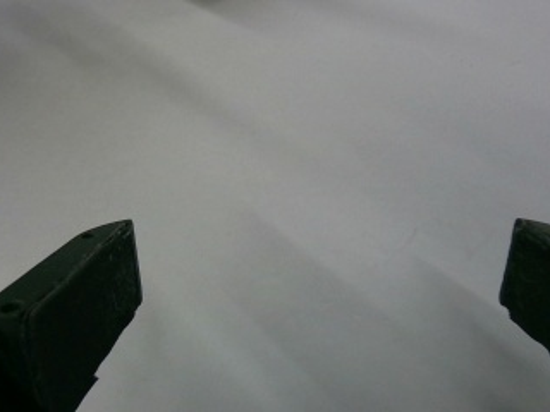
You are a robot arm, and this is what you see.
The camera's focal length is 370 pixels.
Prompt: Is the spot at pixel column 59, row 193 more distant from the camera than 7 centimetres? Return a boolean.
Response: true

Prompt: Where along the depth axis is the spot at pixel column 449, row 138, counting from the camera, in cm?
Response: Roughly 14.5 centimetres.

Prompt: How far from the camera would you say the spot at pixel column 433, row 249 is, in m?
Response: Roughly 0.124 metres from the viewpoint.

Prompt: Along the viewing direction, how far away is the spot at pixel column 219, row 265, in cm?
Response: Around 13.5 centimetres.

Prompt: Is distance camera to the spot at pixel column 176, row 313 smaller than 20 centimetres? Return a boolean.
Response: true

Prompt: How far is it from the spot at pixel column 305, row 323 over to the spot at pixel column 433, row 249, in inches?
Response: Straight line: 2.0 inches.

